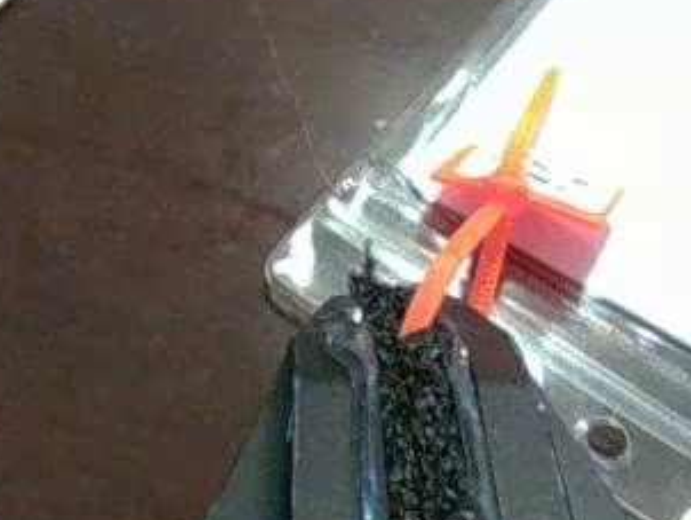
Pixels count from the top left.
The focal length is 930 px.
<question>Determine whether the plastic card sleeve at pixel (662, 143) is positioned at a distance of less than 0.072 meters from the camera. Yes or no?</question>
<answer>no</answer>
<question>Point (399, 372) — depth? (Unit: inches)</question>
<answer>About 3.5 inches from the camera.</answer>
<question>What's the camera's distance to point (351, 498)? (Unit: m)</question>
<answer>It's about 0.075 meters away.</answer>
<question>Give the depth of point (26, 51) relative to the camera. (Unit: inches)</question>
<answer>The depth is 6.3 inches.</answer>
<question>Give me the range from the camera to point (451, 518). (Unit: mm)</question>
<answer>The depth is 74 millimeters.</answer>
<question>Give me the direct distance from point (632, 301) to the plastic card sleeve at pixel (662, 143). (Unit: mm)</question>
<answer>Somewhere around 30 millimeters.</answer>
